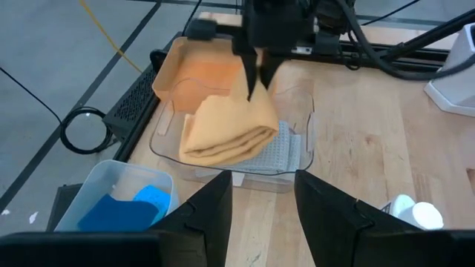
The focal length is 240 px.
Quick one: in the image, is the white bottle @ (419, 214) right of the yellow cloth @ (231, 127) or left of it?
right

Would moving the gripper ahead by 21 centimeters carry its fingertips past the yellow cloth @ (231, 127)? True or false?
false

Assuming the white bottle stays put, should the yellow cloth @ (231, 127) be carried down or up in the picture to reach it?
down

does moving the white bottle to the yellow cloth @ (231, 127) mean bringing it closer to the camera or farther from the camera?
farther

